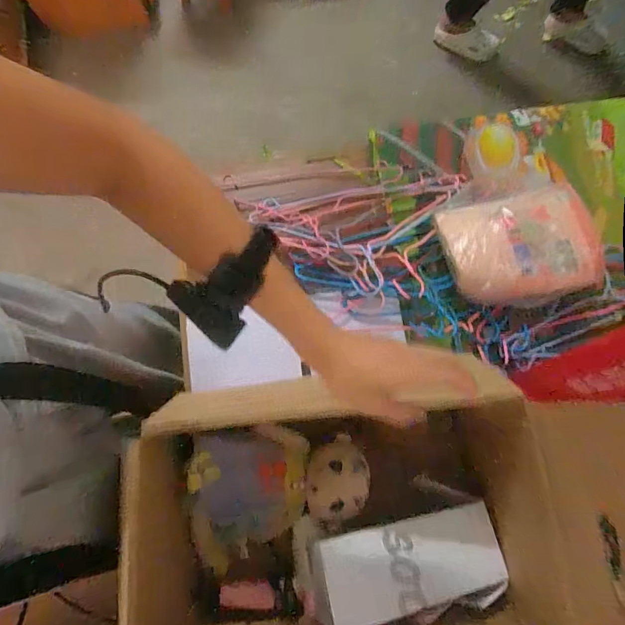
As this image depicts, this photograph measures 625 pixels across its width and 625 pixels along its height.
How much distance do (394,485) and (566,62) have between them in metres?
1.812

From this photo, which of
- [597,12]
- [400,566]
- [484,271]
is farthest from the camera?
[597,12]

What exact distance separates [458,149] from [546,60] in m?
1.210

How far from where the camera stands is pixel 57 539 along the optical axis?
0.389 metres

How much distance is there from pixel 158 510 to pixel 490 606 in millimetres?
445

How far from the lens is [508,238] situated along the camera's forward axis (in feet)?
2.195

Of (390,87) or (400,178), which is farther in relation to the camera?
(390,87)

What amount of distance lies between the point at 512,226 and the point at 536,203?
6.6cm

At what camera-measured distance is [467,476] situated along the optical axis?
56.4 cm

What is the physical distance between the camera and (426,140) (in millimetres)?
809

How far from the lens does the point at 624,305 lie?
702 mm

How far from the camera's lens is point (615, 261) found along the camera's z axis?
73.1cm

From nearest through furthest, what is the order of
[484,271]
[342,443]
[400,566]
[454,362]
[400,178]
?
[454,362] → [400,566] → [342,443] → [484,271] → [400,178]

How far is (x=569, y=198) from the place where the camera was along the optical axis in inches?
27.57

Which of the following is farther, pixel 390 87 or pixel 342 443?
pixel 390 87

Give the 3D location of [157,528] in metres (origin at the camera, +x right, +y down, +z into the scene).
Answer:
(-0.193, 0.270, 0.491)

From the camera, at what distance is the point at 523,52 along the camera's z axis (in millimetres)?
1574

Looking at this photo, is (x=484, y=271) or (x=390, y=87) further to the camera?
(x=390, y=87)

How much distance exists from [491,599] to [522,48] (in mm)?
1866

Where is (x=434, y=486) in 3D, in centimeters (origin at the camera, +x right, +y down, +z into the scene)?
(17.5, 25.0, 56.5)

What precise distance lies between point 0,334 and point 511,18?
1881mm

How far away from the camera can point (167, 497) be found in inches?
19.90

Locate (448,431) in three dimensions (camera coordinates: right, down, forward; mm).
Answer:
(199, 175, 578)
